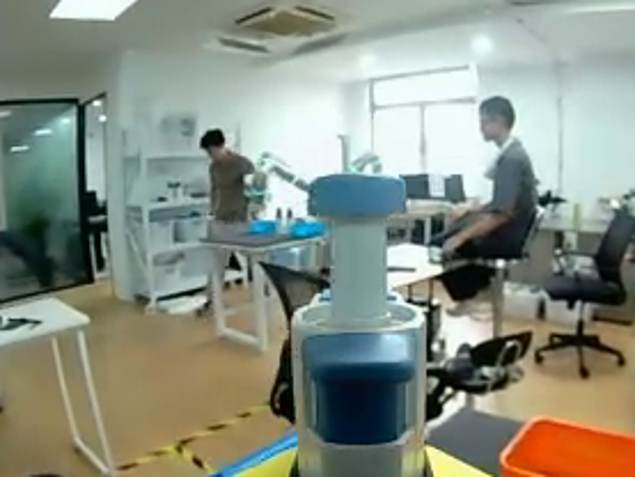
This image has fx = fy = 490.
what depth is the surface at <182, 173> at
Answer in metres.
4.77 m

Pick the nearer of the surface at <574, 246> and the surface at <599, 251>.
The surface at <599, 251>

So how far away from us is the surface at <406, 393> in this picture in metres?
0.08 m

